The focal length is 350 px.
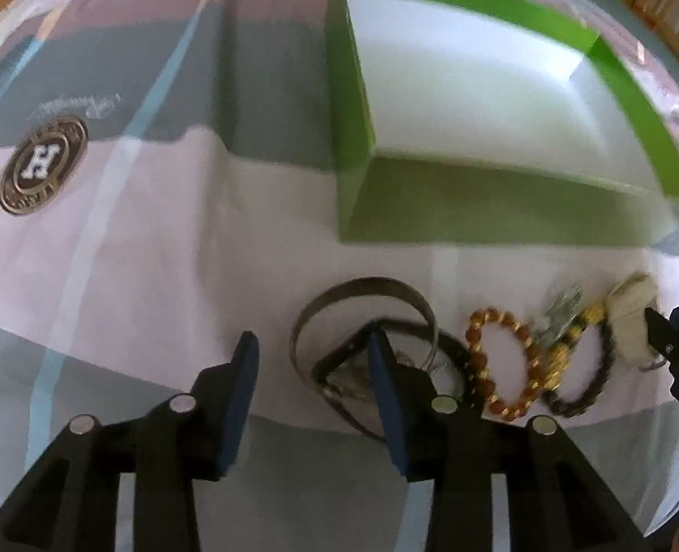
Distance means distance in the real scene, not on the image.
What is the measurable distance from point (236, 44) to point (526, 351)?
0.28 m

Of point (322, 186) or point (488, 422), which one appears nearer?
point (488, 422)

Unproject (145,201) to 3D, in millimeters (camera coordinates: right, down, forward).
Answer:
(-102, -38, 158)

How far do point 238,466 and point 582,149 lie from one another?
12.76 inches

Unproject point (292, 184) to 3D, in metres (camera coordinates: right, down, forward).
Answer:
(-0.024, -0.048, 0.173)

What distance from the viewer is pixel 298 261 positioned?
0.525 ft

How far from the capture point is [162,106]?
0.18 metres

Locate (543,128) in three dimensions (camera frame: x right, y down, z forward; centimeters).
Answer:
(16.6, -11.3, 22.2)

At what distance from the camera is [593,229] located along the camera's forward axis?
16.2 cm

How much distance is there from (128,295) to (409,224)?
0.446ft

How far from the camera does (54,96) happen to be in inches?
6.79

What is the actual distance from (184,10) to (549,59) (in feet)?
1.16

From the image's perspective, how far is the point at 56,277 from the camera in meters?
0.14

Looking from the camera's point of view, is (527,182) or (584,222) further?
(584,222)

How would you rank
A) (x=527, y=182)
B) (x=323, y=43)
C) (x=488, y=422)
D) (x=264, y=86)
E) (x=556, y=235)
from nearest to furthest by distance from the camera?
(x=488, y=422) → (x=527, y=182) → (x=556, y=235) → (x=264, y=86) → (x=323, y=43)

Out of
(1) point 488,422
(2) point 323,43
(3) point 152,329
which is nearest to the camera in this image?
(1) point 488,422

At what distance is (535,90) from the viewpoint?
239mm

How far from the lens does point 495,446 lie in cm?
6.6

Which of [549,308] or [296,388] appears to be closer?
[296,388]

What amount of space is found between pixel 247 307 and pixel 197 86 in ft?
0.46

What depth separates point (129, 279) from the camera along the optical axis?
0.14 m

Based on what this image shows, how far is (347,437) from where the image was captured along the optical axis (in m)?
0.14

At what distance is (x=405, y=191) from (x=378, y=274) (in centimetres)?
5.0
